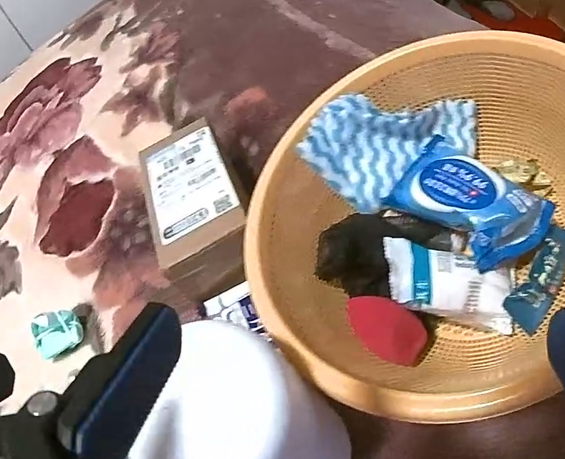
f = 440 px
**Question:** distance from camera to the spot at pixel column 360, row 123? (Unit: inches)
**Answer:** Somewhere near 13.0 inches.

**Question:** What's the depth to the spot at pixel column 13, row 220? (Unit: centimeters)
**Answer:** It's roughly 64.5 centimeters from the lens.

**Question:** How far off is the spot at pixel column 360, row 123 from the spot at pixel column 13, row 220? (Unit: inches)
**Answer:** roughly 24.0 inches

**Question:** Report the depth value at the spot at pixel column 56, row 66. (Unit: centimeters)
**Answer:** I'd estimate 92.5 centimeters.

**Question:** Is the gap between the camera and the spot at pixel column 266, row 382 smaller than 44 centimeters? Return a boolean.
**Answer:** true

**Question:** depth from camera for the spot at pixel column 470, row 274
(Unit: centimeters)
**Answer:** The camera is 26.8 centimeters from the spot at pixel column 470, row 274.

